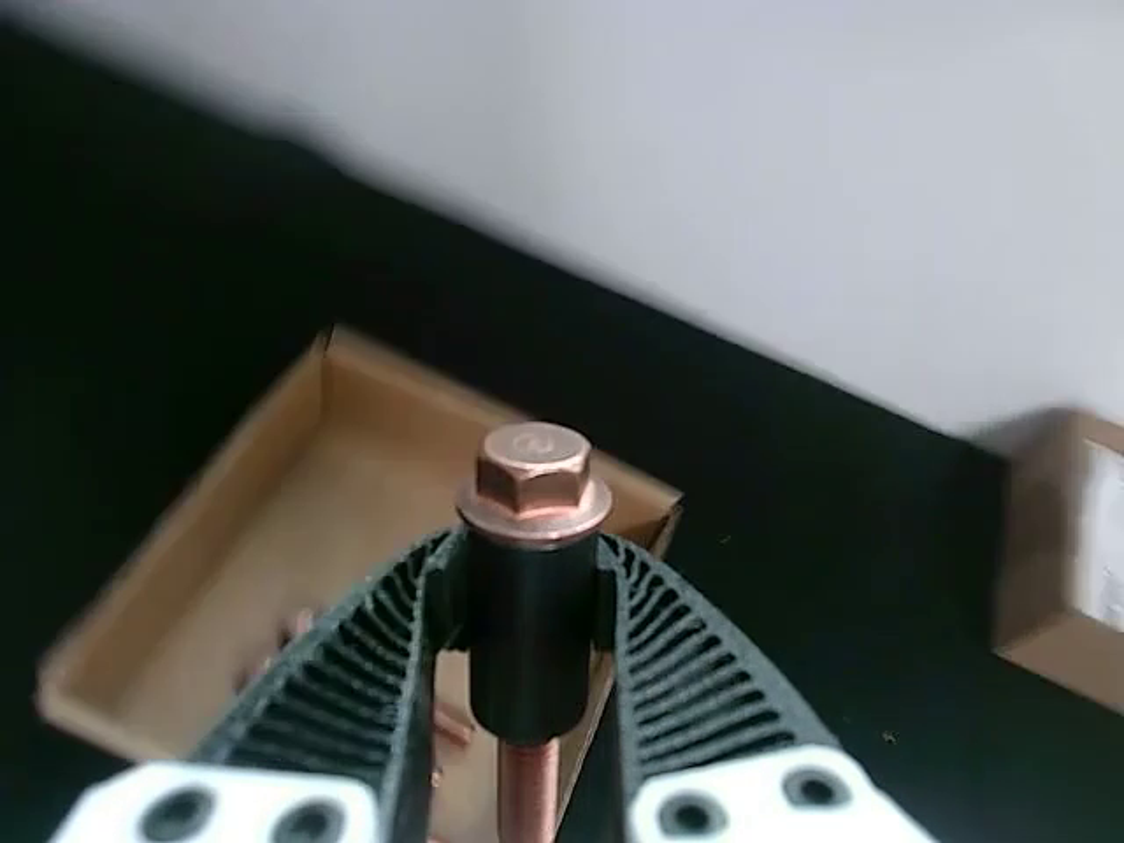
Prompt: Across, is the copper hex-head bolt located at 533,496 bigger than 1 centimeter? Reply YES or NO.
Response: YES

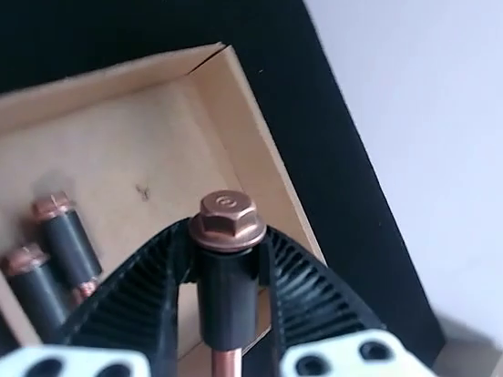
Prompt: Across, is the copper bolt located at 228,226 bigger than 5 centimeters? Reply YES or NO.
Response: NO

